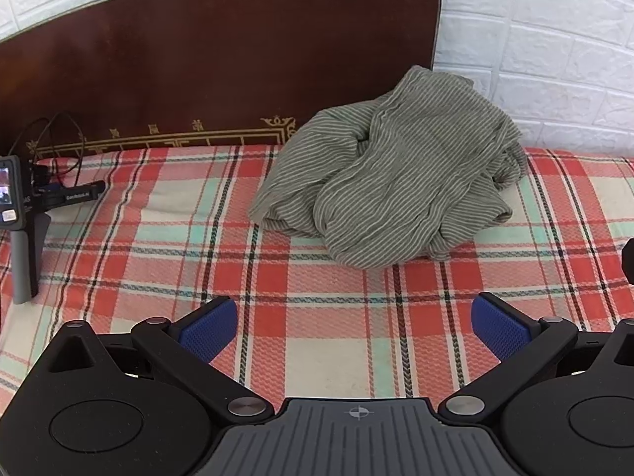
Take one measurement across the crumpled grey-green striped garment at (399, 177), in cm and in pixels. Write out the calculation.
Physical size ≈ 27.2 cm
Edge pixels: (282, 233), (514, 123)
Size in the image = √((514 - 282)² + (233 - 123)²) = 257 px
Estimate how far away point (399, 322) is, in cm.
34.3
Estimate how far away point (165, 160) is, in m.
0.475
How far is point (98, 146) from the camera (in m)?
0.486
